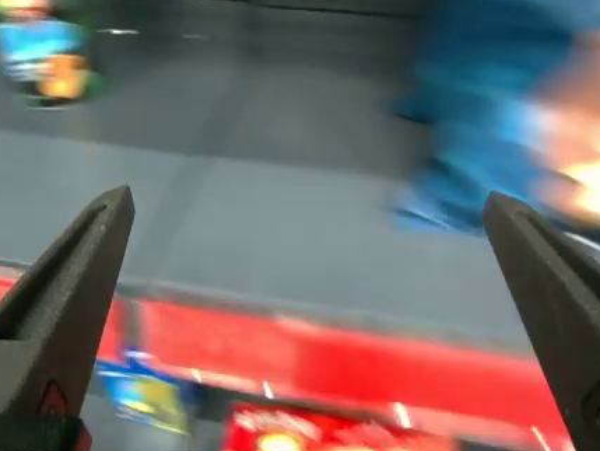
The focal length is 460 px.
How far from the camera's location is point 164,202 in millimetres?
286

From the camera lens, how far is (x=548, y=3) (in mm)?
213

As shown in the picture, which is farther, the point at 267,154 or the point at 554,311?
the point at 267,154

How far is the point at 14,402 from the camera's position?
2.52 inches

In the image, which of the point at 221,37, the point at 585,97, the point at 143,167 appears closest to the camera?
the point at 585,97

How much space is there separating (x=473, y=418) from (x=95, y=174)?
0.271 metres

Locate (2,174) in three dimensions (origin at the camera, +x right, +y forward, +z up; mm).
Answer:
(-204, 302, 35)

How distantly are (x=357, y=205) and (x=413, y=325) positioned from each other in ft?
0.291

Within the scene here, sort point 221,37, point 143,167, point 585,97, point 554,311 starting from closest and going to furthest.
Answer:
point 554,311 → point 585,97 → point 143,167 → point 221,37

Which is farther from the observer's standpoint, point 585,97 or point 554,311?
point 585,97

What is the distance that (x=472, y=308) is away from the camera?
0.780ft

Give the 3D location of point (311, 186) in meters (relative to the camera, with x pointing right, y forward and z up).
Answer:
(0.007, 0.302, 0.025)

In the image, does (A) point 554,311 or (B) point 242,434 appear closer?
(A) point 554,311

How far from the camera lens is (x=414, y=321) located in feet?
0.762

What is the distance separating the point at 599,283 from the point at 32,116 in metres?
0.388

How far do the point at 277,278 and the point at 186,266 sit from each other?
51mm

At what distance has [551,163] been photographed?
0.748 feet

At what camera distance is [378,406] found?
24.2 centimetres

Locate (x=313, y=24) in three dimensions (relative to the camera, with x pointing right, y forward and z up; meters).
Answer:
(0.011, 0.392, 0.173)

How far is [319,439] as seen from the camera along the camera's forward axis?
0.480 metres

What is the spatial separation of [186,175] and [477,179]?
0.594 ft

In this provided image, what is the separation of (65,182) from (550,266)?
0.955 feet

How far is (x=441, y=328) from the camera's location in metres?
0.230
